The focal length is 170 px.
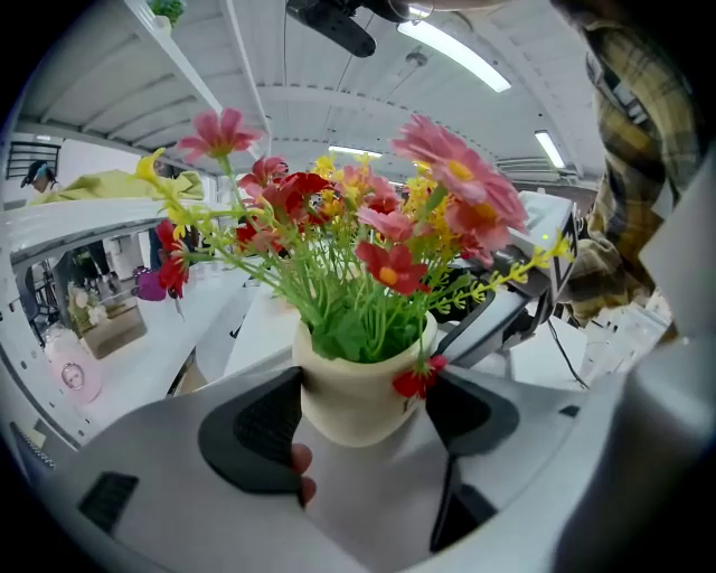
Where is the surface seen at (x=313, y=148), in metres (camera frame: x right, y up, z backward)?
(-1.163, 3.448, -3.383)

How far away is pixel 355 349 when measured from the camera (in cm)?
7.1

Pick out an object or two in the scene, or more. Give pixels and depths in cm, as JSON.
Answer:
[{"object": "cream pot", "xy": [358, 393], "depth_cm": 6.9}]

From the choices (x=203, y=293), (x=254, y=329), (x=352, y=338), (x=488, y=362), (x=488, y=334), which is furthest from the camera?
(x=203, y=293)

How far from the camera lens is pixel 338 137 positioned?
9.980 feet

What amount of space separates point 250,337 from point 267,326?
41mm

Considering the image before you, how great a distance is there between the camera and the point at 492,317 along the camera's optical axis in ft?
0.338

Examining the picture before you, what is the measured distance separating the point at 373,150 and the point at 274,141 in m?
2.394

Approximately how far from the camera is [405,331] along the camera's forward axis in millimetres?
79

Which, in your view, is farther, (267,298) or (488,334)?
(267,298)

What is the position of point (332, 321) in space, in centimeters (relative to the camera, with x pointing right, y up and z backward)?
(-1.3, -1.6, -7.8)

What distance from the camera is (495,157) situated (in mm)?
2739

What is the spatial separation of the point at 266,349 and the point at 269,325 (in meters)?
0.070

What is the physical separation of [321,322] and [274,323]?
0.915 feet

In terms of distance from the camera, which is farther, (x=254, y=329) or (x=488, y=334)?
(x=254, y=329)

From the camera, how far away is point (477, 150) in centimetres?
269.3

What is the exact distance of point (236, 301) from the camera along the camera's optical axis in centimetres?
71.5

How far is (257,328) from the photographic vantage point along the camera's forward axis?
0.288 meters
